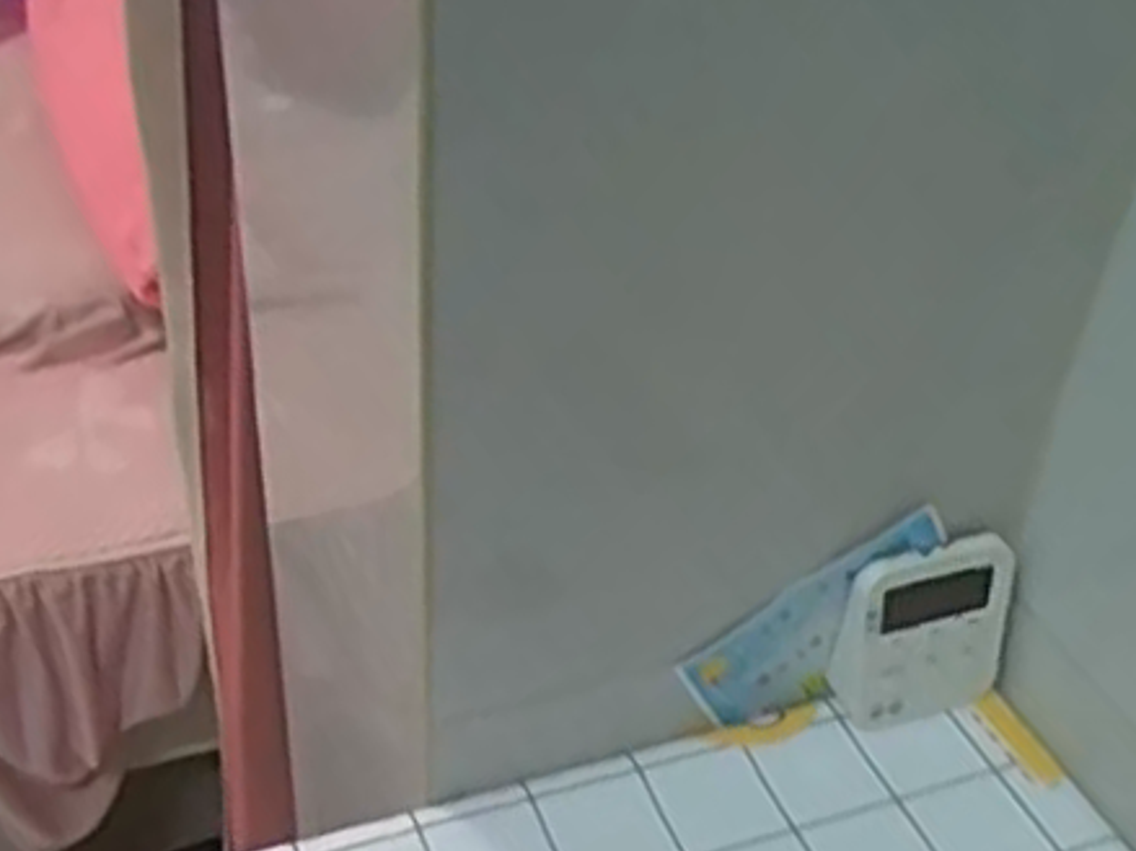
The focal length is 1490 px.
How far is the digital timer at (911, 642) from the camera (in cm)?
63.3
